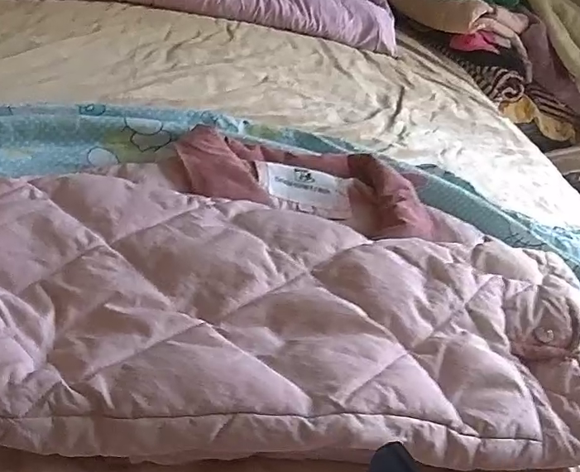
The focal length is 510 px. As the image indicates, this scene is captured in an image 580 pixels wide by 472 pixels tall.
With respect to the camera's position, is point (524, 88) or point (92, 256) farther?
point (524, 88)

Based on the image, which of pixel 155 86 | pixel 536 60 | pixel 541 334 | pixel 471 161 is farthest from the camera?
pixel 536 60

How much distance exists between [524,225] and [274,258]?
459mm

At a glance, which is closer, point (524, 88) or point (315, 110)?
point (315, 110)

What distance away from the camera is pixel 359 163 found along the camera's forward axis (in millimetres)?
521

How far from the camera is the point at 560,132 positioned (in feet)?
5.55

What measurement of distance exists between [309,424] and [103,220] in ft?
0.52

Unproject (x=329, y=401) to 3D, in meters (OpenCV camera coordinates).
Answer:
(0.019, 0.068, 0.208)

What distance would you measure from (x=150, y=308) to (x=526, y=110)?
174.8cm

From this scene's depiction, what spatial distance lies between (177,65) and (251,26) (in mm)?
411

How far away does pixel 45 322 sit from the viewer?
213mm

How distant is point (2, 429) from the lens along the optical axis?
0.17m

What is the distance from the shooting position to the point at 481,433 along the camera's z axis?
0.25 metres

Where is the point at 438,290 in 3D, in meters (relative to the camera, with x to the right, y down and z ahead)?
(0.095, 0.031, 0.312)

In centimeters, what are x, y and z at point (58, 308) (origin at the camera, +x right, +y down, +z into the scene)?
(-10.8, 3.3, 22.0)

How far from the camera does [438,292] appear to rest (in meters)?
0.31

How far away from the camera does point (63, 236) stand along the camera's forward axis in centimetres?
25.3

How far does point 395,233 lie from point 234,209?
6.72 inches

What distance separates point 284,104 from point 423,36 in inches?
49.50

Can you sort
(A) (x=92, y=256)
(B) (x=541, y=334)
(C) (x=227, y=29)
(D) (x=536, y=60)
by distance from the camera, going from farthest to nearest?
(D) (x=536, y=60) → (C) (x=227, y=29) → (B) (x=541, y=334) → (A) (x=92, y=256)

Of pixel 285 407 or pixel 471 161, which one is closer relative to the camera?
pixel 285 407

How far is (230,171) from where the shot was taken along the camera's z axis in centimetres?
39.9

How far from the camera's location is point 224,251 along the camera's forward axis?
0.27 m
